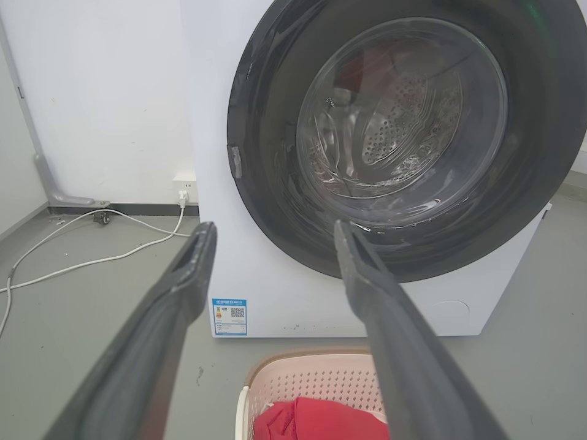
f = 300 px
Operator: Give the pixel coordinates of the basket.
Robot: (309, 380)
